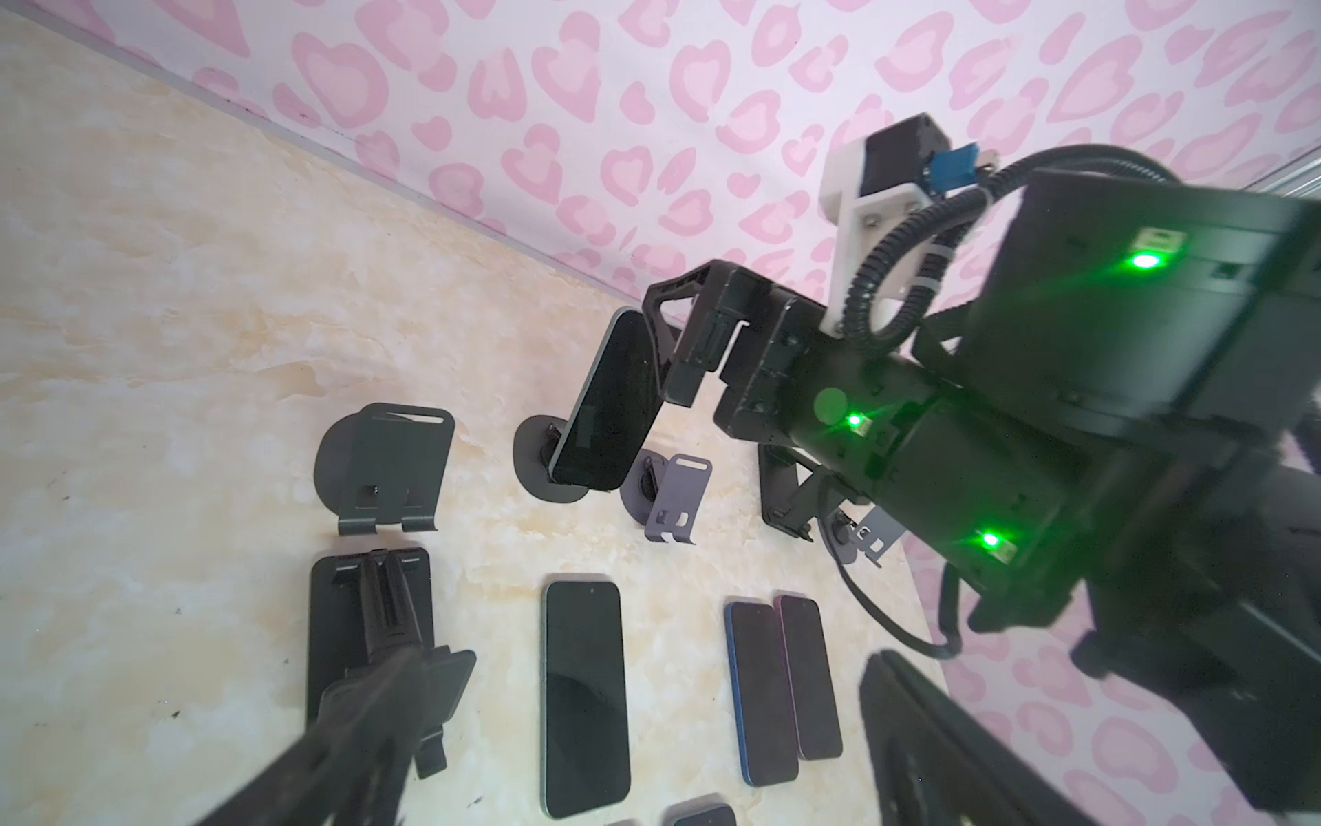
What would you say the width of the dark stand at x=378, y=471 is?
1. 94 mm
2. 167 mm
1
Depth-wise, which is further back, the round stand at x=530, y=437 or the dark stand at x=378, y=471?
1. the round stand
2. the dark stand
1
